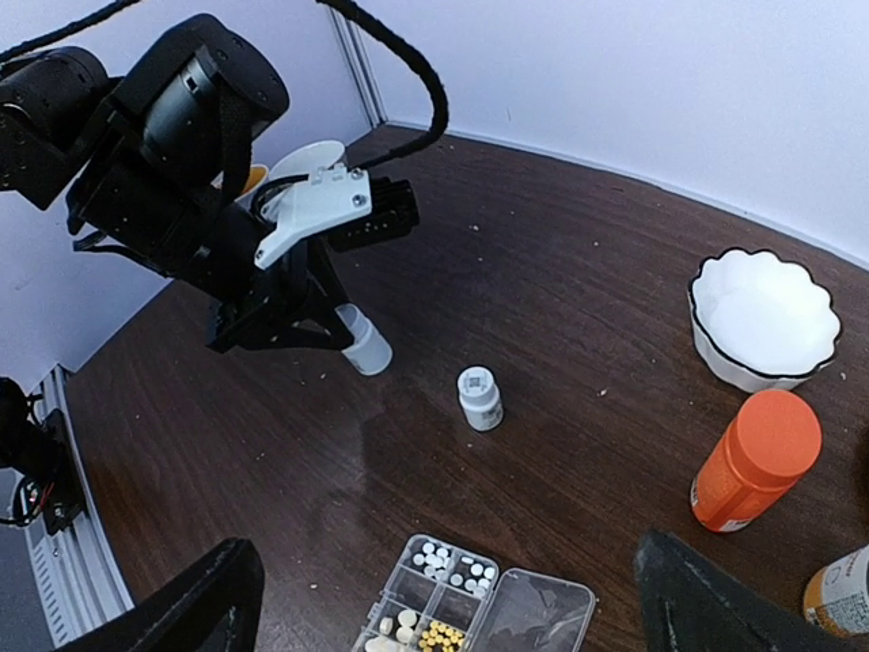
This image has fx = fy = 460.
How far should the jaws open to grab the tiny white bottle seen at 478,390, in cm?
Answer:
It's about 2.9 cm across.
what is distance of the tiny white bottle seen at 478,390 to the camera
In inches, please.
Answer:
Close to 12.5 in.
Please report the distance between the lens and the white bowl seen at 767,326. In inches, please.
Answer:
Estimated at 13.1 in.
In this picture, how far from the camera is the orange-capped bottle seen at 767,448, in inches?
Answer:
7.3 in or so.
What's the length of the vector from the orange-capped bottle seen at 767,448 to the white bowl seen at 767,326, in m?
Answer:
Around 0.200 m.
